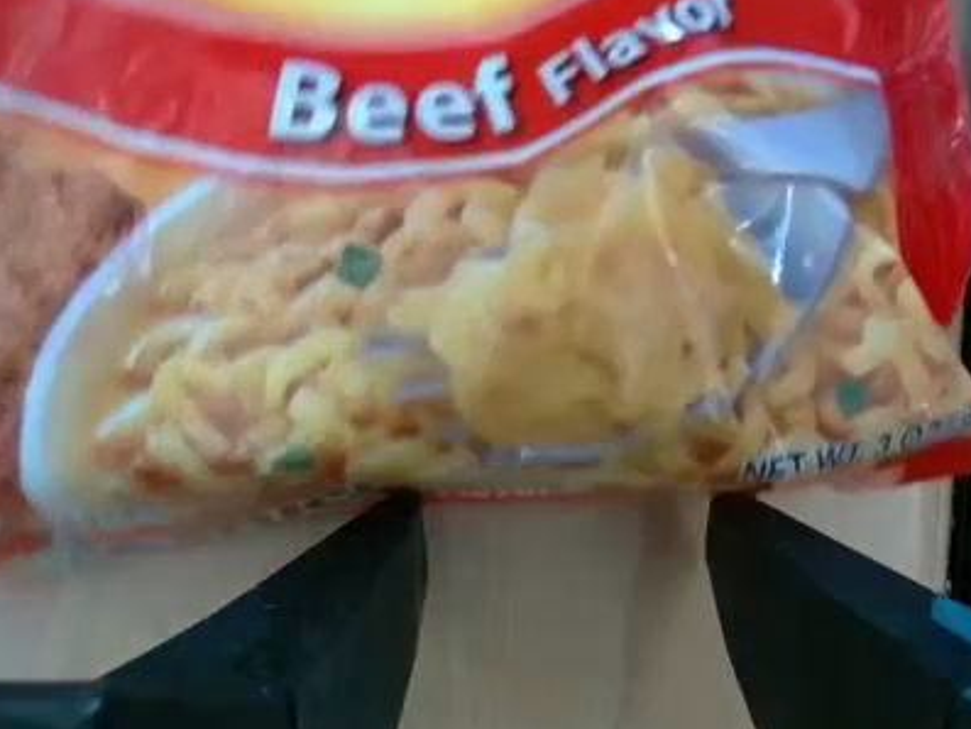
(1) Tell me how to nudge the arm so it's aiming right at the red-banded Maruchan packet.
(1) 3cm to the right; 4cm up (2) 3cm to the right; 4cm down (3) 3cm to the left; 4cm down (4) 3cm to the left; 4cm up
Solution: 4
